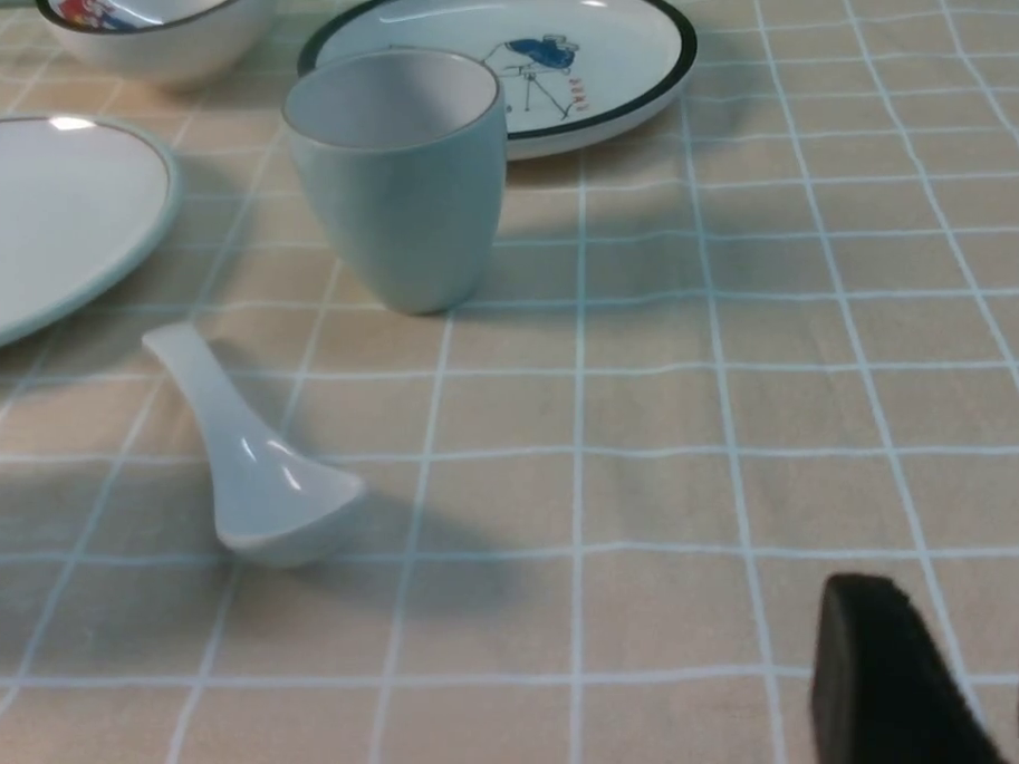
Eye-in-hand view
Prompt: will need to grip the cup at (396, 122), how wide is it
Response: 67 millimeters wide.

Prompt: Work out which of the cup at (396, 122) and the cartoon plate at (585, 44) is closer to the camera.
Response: The cup.

